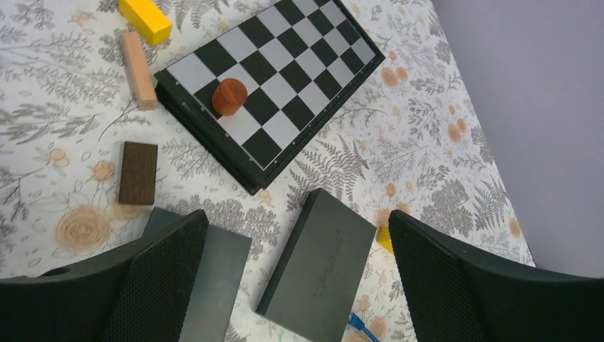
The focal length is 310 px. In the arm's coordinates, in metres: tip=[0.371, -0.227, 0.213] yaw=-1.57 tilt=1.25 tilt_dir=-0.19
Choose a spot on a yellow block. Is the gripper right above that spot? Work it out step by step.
Yellow block: pixel (147, 21)
Going straight down, the gripper lands at: (201, 246)
Gap right in the image ≈ -0.089 m
Gap up in the image ≈ 0.224 m
Image right, in the arm's axes = (cos(yaw), sin(yaw)) = (cos(-1.57), sin(-1.57)) = (0.001, -1.000)
Image up, in the arm's axes = (-sin(yaw), cos(yaw)) = (1.000, 0.001)
Move = gap right × image right + gap up × image up = -0.089 × (0.001, -1.000) + 0.224 × (1.000, 0.001) = (0.224, 0.089) m
Goal = tip + move = (0.371, -0.227) + (0.224, 0.089) = (0.595, -0.138) m
Length of the move = √(0.224² + 0.089²) = 0.241 m
Lined up (within 0.02 m)? 0.241 ≥ 0.02, so no
